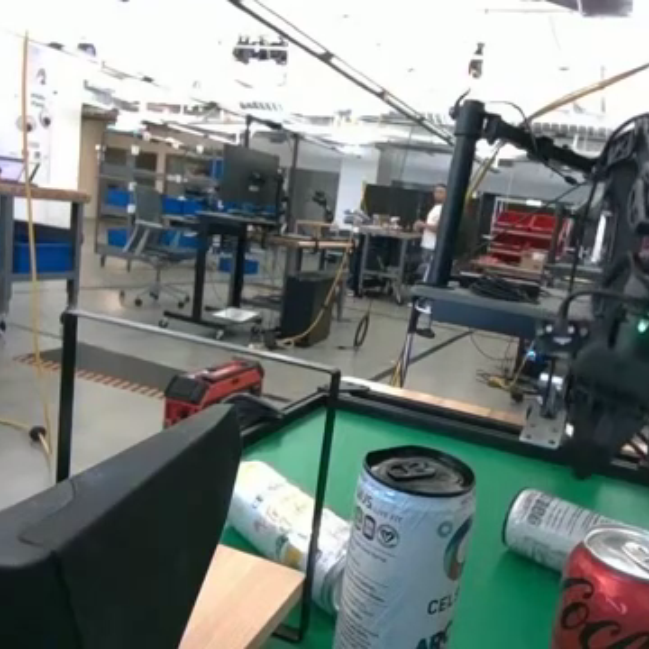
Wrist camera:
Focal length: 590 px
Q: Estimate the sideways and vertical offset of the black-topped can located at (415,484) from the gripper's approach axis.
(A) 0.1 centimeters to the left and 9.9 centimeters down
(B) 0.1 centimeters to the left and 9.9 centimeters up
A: A
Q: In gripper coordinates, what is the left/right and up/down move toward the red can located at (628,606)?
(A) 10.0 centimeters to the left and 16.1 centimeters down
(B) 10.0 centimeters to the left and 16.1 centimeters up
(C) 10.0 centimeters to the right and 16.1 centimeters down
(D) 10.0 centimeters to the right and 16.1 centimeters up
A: C
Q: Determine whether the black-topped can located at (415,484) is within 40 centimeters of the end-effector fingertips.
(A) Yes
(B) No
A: A
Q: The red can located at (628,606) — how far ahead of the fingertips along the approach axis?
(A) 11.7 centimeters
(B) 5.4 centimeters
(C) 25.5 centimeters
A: A
